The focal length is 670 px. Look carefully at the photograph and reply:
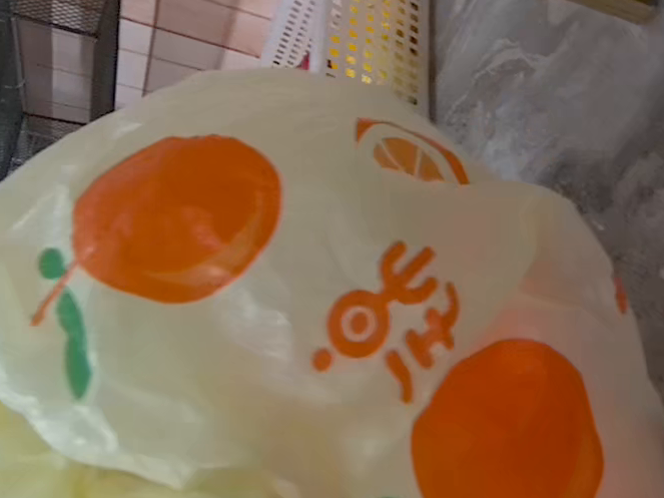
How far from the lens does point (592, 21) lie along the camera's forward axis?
306 mm

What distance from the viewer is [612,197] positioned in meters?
0.278

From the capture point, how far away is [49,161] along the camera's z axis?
0.153 metres

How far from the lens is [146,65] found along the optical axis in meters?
0.845

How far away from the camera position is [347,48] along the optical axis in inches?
18.39

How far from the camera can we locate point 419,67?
50.3 cm

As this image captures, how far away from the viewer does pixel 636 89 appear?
0.881 ft
